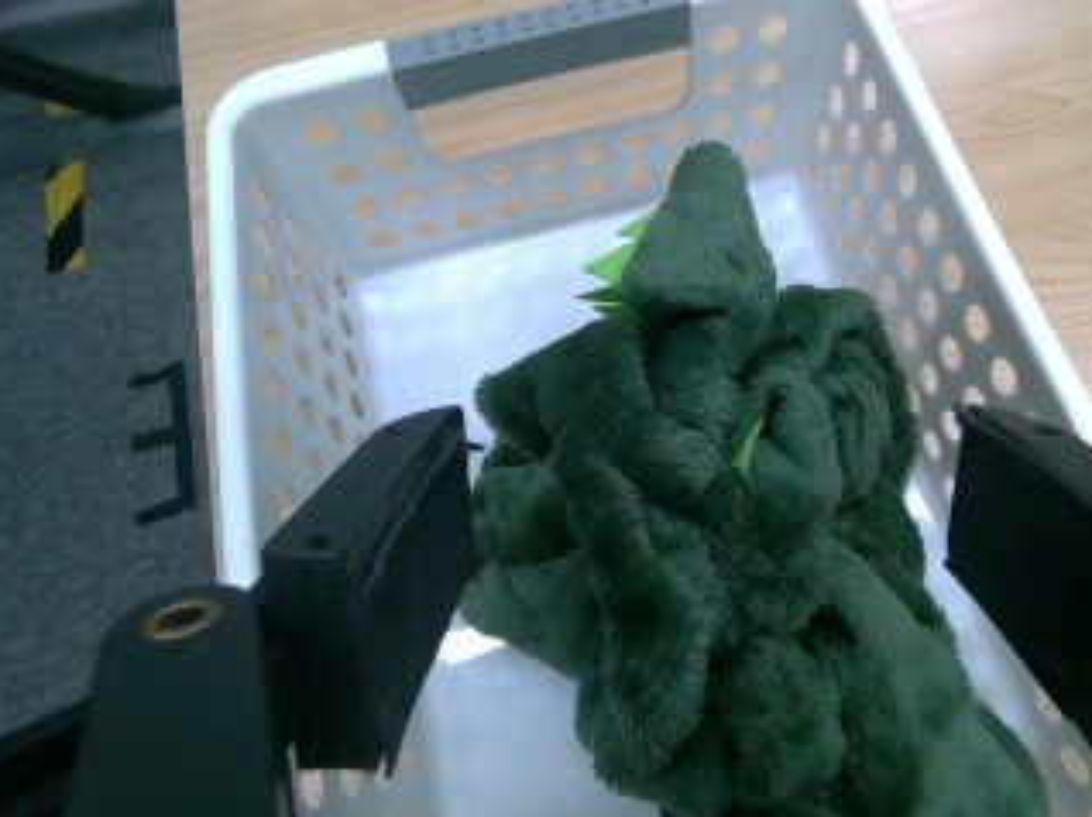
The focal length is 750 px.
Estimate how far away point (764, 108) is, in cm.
22.8
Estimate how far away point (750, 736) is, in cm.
12.0
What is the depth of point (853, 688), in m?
0.14
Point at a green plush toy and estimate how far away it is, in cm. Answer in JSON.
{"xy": [733, 581], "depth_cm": 12.4}
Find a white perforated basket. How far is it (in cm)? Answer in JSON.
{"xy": [1007, 324], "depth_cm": 16.0}
